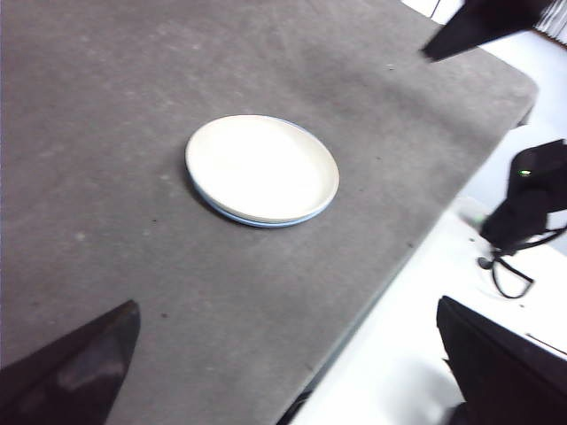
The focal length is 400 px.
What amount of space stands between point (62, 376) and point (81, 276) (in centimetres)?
38.0

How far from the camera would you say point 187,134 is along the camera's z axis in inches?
23.04

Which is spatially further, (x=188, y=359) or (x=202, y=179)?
(x=202, y=179)

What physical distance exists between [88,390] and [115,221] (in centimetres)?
40.8

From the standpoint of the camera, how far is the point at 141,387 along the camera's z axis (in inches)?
14.75

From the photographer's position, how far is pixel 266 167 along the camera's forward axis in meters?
0.566

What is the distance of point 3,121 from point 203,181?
27.5 cm

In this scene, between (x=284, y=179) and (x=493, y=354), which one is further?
(x=284, y=179)

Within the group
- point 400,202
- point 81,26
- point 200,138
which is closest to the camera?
point 200,138

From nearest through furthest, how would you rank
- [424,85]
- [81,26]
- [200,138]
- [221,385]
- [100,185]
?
[221,385] → [100,185] → [200,138] → [81,26] → [424,85]

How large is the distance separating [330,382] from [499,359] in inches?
13.97

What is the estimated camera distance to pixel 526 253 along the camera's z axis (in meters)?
0.572

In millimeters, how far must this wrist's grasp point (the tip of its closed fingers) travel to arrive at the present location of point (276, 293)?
343

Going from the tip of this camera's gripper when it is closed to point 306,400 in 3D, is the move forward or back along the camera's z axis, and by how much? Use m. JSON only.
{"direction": "forward", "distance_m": 0.276}

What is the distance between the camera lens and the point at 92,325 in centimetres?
10.4

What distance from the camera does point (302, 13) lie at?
0.867m

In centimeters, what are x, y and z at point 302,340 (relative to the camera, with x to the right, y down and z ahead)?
(1.3, 13.7, 43.3)

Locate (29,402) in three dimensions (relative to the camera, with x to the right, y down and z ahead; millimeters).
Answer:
(-50, 37, 77)

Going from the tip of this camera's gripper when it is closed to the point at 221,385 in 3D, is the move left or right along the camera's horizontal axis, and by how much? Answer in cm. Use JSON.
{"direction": "left", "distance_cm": 6.8}

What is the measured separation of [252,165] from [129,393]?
315 mm

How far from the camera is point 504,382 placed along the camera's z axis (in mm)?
88

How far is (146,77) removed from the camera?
0.642 m

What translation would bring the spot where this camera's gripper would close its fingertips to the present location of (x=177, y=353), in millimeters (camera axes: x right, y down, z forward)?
(-112, 109, 275)

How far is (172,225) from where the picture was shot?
19.05 inches

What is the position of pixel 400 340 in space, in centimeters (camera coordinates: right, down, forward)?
(12.5, 14.4, 45.7)

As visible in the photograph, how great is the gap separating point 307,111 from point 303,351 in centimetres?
40.3

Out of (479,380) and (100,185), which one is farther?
(100,185)
